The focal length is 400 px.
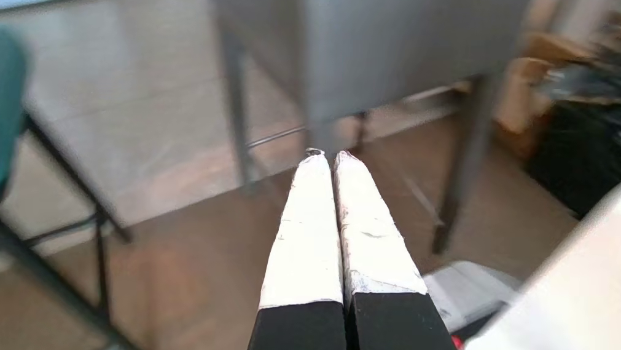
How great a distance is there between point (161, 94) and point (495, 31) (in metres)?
1.288

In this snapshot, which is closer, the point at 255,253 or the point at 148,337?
the point at 148,337

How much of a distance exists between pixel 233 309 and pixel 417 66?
0.690 m

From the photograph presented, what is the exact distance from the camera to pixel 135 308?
938 millimetres

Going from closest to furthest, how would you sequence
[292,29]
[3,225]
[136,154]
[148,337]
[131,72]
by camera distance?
[3,225] → [292,29] → [148,337] → [136,154] → [131,72]

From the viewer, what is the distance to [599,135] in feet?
3.243

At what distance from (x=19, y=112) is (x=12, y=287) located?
67.1 centimetres

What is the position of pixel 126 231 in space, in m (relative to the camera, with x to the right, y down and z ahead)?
(-0.492, 0.152, 1.041)

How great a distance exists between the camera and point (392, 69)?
0.554 metres

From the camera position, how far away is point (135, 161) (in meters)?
1.293

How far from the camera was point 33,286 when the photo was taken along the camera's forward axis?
0.967 m

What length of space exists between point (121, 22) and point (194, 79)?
70.1cm

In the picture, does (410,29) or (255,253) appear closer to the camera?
(410,29)

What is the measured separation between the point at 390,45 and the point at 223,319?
718mm

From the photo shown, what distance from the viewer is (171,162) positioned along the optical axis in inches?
50.72

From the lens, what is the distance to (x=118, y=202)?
1.169 metres

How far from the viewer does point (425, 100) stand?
1.451 m

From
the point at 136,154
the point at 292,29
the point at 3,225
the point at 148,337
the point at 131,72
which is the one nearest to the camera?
the point at 3,225

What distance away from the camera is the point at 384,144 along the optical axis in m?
1.350

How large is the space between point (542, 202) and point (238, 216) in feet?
2.895

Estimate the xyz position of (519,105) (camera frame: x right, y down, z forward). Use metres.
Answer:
(0.599, -0.198, 1.167)

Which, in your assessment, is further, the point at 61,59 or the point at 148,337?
the point at 61,59

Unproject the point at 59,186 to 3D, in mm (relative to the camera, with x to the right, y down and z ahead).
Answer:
(-786, 35, 1209)
